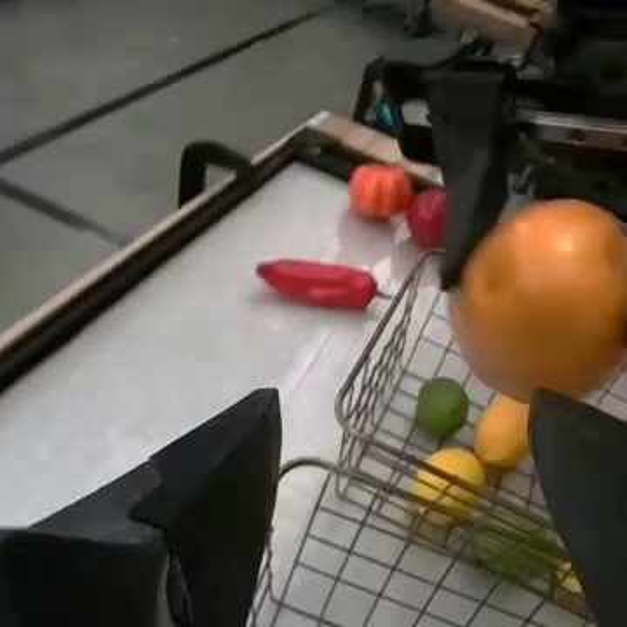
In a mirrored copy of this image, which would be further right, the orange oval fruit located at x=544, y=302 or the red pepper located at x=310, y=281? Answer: the red pepper
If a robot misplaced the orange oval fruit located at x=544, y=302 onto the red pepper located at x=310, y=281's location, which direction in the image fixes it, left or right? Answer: right
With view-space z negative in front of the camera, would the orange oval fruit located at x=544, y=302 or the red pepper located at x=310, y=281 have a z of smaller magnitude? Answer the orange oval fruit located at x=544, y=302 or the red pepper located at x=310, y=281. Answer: the orange oval fruit
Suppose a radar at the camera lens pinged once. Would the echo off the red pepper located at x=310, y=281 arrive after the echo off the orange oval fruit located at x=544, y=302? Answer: yes
